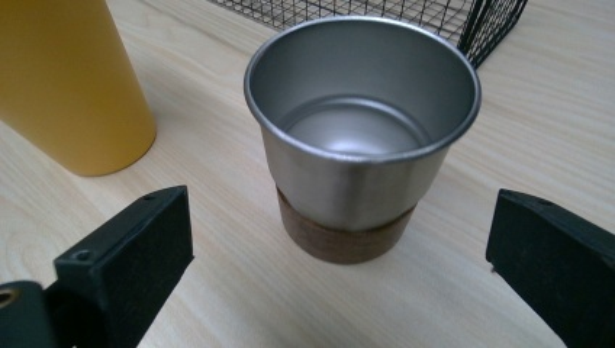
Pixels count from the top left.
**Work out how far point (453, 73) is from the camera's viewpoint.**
4.5 in

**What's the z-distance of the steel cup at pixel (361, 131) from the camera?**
5.8 in

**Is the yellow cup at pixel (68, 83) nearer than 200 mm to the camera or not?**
yes

